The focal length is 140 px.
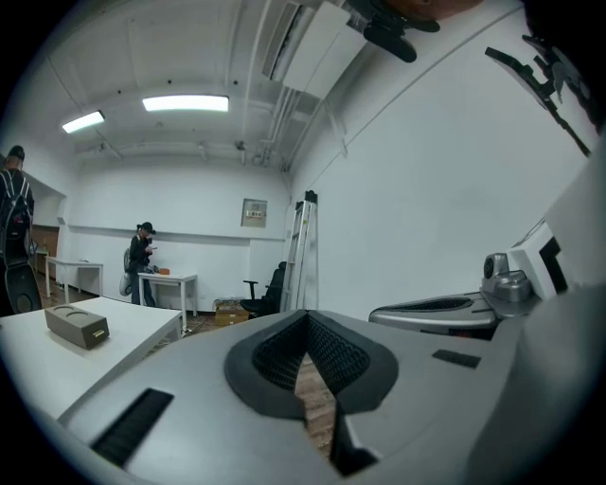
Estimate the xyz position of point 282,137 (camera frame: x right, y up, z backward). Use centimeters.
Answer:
(-38.5, 171.5, -208.9)

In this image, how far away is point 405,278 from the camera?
0.709 meters

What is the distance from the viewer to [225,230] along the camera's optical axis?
2.375 meters

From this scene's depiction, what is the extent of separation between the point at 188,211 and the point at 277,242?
1.756 meters

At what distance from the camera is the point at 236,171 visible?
8.317ft

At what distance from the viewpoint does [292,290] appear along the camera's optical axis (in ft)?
4.882

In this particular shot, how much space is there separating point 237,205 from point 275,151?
4.040 feet

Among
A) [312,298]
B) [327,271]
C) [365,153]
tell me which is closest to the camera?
[365,153]

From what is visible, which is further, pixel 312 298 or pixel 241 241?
pixel 241 241

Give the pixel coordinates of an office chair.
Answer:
(276,290)

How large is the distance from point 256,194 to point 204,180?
105.9 cm

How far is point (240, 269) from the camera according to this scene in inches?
97.46

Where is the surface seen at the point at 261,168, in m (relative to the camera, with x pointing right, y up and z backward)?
(-0.915, 1.507, -2.747)

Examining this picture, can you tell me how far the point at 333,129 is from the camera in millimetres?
1300

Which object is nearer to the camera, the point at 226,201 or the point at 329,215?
the point at 329,215

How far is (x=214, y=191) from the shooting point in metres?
2.343

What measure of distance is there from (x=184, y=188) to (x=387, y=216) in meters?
3.167

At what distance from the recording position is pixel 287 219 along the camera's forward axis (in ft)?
9.105
